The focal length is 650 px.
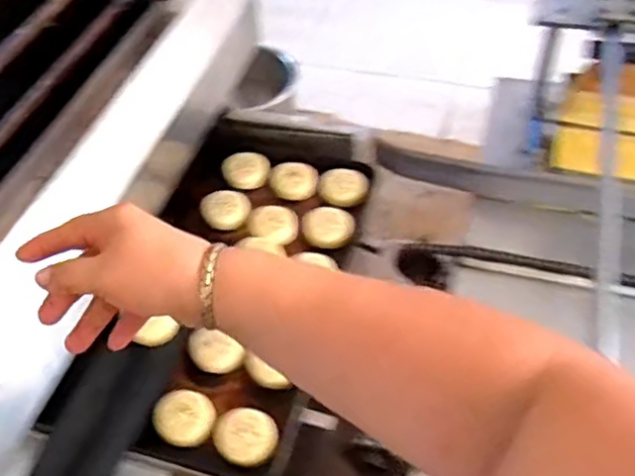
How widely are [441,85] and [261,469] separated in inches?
69.61

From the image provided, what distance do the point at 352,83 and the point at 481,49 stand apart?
488mm

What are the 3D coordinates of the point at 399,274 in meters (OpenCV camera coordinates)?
(0.135, 0.061, 1.085)

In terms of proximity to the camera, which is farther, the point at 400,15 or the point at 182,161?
the point at 400,15

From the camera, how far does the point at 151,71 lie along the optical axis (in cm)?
97.4

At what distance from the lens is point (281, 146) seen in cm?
118.5

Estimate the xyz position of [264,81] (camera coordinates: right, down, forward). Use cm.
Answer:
(-16.0, -47.4, 198.5)

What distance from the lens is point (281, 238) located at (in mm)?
1052

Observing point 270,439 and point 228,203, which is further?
point 228,203

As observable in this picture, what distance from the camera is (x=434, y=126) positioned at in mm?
2393

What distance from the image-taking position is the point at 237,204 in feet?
3.656

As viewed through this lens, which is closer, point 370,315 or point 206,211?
point 370,315

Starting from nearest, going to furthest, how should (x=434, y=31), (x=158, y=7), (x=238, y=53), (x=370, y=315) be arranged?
(x=370, y=315), (x=158, y=7), (x=238, y=53), (x=434, y=31)

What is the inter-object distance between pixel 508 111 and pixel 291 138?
16.75 inches

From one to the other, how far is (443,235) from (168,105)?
113.4 centimetres

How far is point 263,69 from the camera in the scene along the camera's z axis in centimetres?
198.0

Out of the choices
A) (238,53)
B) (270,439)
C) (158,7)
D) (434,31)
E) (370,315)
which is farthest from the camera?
(434,31)

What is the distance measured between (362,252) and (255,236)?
18.0cm

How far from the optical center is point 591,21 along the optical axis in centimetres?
104.5

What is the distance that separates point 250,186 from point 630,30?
686 mm

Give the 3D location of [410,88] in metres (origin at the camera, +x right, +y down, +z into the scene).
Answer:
(0.335, -0.541, 2.391)

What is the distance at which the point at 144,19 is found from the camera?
1027 millimetres

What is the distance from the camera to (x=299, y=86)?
2.663 metres
